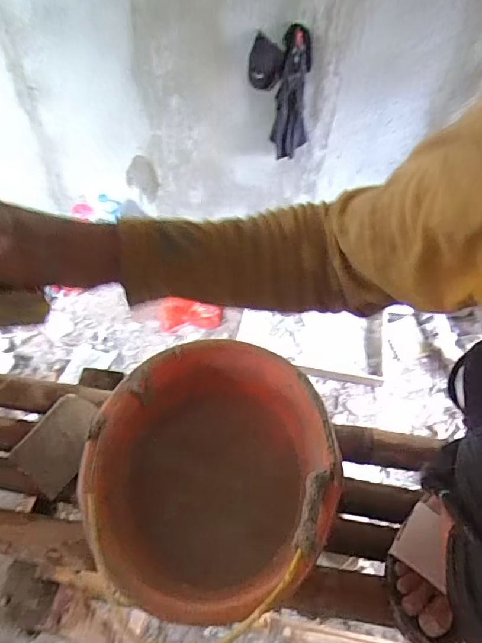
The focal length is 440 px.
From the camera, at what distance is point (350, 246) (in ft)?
1.02

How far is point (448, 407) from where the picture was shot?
2.53m

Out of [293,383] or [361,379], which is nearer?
[293,383]

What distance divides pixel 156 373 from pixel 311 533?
0.815 ft

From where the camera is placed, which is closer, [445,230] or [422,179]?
[445,230]

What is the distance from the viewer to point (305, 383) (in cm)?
49.5

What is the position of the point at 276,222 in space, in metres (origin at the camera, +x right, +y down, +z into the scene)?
(0.029, -0.079, 0.350)

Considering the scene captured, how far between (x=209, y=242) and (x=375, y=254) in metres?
0.12

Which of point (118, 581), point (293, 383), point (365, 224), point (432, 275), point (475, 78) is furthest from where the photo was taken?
point (475, 78)

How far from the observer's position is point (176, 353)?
52.7 centimetres

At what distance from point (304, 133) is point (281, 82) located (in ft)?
1.02

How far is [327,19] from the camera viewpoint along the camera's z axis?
7.221 feet

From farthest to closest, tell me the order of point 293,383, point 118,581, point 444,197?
point 293,383 > point 118,581 > point 444,197

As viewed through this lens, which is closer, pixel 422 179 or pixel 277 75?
pixel 422 179

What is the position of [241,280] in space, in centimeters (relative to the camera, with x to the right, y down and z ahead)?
(0.1, -3.2, 34.3)

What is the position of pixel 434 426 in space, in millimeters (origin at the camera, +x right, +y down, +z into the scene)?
(1105, 595, 2498)

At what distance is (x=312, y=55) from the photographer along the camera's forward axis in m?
2.35

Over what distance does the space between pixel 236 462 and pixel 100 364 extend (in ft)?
7.84

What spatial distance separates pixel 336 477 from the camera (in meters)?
0.42

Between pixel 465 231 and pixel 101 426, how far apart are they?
0.37 meters

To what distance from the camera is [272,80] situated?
240.6 cm

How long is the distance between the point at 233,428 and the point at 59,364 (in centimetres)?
237.8

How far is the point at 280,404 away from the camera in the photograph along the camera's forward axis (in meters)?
0.54
